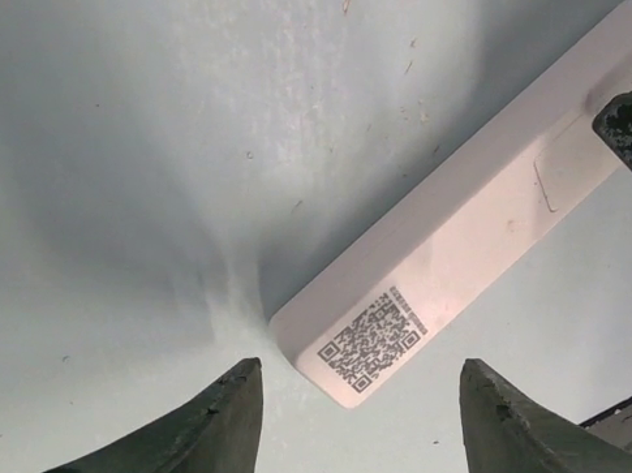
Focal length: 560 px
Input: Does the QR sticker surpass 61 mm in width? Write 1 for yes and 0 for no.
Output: 0
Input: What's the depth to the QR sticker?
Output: 163 mm
